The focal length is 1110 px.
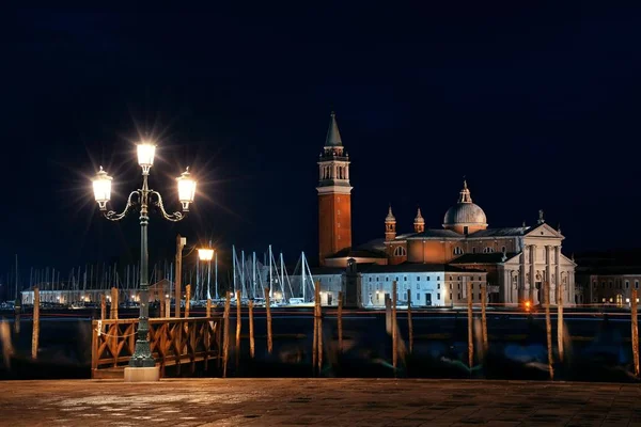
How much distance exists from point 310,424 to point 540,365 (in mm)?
35400

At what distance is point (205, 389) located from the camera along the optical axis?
1534 cm

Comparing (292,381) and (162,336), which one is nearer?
(292,381)

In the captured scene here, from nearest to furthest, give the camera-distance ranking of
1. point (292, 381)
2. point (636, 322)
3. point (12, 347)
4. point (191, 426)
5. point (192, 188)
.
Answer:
point (191, 426) → point (292, 381) → point (192, 188) → point (636, 322) → point (12, 347)

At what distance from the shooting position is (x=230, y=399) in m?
13.7

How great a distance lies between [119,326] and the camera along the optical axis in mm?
24234

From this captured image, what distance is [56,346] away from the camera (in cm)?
5709

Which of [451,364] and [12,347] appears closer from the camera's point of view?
[451,364]

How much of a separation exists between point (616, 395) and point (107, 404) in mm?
6291

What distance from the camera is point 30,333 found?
73625 mm

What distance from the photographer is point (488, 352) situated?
52.1 metres

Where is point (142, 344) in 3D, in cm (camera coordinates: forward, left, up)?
(1856, 296, -218)

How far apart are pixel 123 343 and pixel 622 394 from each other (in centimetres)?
1187

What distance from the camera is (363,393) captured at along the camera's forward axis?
14.5 m

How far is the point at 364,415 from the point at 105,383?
648cm

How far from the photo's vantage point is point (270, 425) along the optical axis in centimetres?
1105

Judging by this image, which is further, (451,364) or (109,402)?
(451,364)

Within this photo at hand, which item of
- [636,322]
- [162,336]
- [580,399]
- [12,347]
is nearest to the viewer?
[580,399]

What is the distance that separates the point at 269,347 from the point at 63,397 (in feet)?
113

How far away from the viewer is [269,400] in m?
13.5

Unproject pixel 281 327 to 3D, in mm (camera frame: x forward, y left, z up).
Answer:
(78125, 2733, -7975)

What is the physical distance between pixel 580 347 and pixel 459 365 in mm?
13076

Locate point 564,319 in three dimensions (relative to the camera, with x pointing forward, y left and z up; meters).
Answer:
(78.81, -17.26, -7.52)
